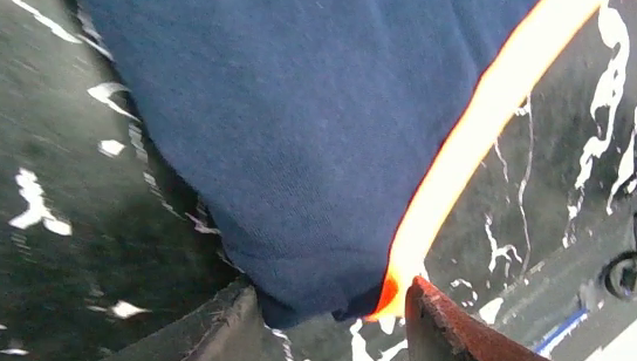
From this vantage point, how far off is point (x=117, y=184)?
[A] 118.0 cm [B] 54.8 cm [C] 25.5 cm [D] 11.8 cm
[D]
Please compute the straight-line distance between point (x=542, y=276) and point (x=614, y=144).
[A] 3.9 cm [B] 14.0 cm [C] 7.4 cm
[C]
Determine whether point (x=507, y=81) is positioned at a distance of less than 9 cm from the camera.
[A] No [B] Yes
[A]
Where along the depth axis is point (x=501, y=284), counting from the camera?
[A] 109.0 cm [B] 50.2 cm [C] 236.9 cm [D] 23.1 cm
[D]
